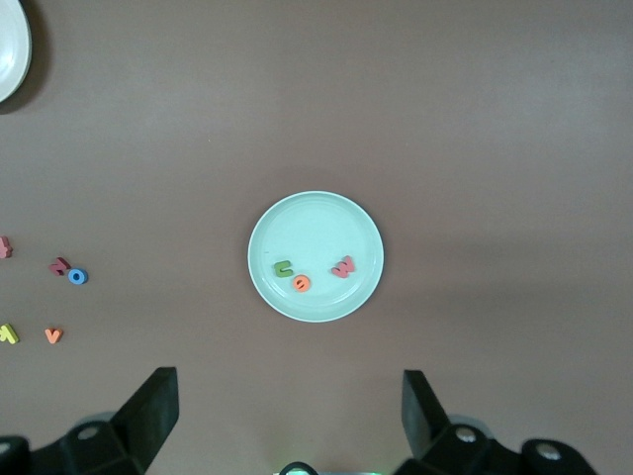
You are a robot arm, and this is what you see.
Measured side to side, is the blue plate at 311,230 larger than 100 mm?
yes

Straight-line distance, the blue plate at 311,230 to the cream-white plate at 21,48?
463 mm

